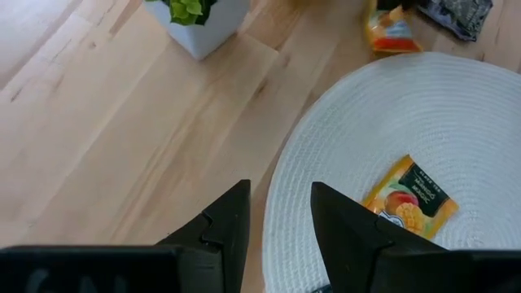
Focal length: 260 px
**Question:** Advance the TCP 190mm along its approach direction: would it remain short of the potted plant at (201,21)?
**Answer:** no

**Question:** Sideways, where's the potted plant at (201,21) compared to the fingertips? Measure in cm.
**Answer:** 4.9cm left to line up with the potted plant at (201,21).

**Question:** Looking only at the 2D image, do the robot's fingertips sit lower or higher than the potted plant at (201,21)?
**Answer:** In the 2D image, the robot's fingertips appear lower than the potted plant at (201,21).

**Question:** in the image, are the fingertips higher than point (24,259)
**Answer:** Yes.

